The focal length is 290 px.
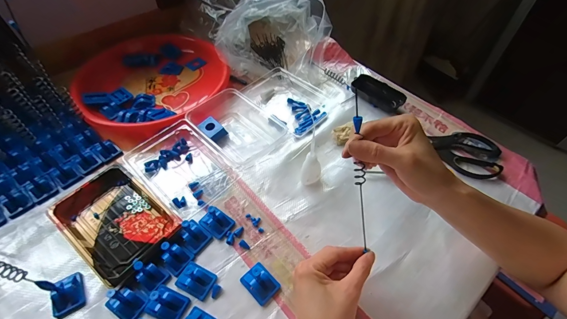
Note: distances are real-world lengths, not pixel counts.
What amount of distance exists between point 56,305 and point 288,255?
0.942ft

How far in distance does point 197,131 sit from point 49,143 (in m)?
0.258

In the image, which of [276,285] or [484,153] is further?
[484,153]

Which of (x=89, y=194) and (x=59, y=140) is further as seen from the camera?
(x=59, y=140)

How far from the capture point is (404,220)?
0.419 metres

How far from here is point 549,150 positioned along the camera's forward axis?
5.622 feet

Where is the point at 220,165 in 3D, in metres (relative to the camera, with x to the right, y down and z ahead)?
(-0.106, 0.010, 0.489)

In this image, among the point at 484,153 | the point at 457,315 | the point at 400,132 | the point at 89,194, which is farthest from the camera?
the point at 484,153

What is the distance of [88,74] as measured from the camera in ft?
2.052

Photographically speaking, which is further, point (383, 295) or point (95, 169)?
point (95, 169)

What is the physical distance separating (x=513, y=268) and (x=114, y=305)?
1.620 feet

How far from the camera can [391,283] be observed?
37.4 cm

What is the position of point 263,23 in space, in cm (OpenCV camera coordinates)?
(-5.3, -36.3, 77.0)

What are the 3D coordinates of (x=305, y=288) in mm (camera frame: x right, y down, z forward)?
(24, 134, 299)

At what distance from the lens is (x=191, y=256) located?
39.6cm

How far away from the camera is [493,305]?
0.703m

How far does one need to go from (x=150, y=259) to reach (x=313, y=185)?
0.835 ft

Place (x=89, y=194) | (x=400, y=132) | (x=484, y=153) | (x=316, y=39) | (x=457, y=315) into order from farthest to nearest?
(x=316, y=39) > (x=484, y=153) > (x=89, y=194) > (x=457, y=315) > (x=400, y=132)

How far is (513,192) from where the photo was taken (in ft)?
1.505

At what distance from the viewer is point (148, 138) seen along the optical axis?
52.5 cm

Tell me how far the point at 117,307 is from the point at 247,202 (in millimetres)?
204

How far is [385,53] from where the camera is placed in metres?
1.655

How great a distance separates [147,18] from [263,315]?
703 mm
